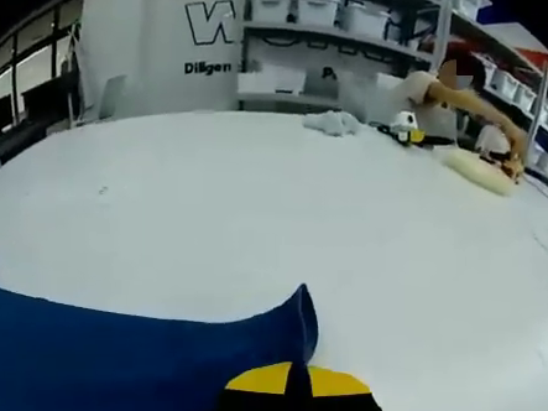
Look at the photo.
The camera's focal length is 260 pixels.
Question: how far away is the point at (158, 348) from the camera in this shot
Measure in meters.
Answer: 0.129 m.

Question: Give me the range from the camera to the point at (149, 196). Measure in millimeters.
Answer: 309 mm.

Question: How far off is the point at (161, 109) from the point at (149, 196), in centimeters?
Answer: 242.3 cm.

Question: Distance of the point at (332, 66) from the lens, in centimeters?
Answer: 217.8 cm.

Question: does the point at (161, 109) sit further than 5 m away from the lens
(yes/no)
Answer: No.

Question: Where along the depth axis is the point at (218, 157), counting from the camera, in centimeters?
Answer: 43.0 cm.

